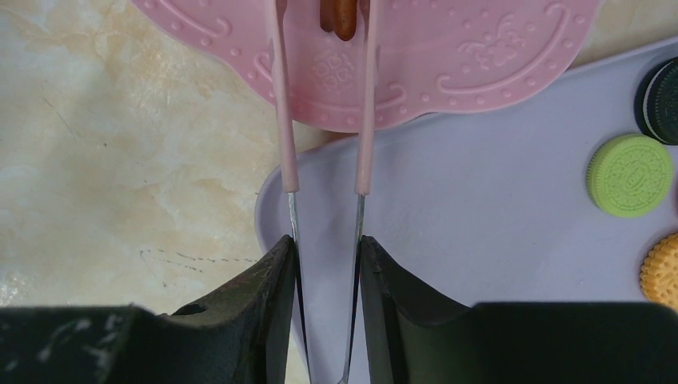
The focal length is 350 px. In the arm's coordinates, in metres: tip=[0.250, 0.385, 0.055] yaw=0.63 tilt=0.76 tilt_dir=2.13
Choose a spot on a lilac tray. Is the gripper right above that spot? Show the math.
Lilac tray: pixel (484, 216)
Where the gripper would land: (326, 225)
Error right in the picture ≈ 0.086 m
Error up in the picture ≈ 0.004 m
Picture right, in the arm's axes = (cos(yaw), sin(yaw)) = (cos(0.63), sin(0.63)) = (0.808, 0.589)
Picture up, in the arm's axes = (-sin(yaw), cos(yaw)) = (-0.589, 0.808)
Move = error right · picture right + error up · picture up = 0.086 · (0.808, 0.589) + 0.004 · (-0.589, 0.808) = (0.067, 0.054) m
New position = tip + move = (0.250, 0.385) + (0.067, 0.054) = (0.317, 0.439) m
Distance to move = √(0.067² + 0.054²) = 0.086 m
Lined up (within 0.02 m)? 0.086 ≥ 0.02, so no
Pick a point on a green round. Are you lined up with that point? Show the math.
Green round: pixel (629, 175)
Where the gripper would land: (326, 225)
Error right in the picture ≈ 0.161 m
Error up in the picture ≈ 0.027 m
Picture right, in the arm's axes = (cos(yaw), sin(yaw)) = (cos(0.63), sin(0.63)) = (0.808, 0.589)
Picture up, in the arm's axes = (-sin(yaw), cos(yaw)) = (-0.589, 0.808)
Move = error right · picture right + error up · picture up = 0.161 · (0.808, 0.589) + 0.027 · (-0.589, 0.808) = (0.114, 0.117) m
New position = tip + move = (0.250, 0.385) + (0.114, 0.117) = (0.364, 0.502) m
Distance to move = √(0.114² + 0.117²) = 0.163 m
Lined up (within 0.02 m)? 0.163 ≥ 0.02, so no
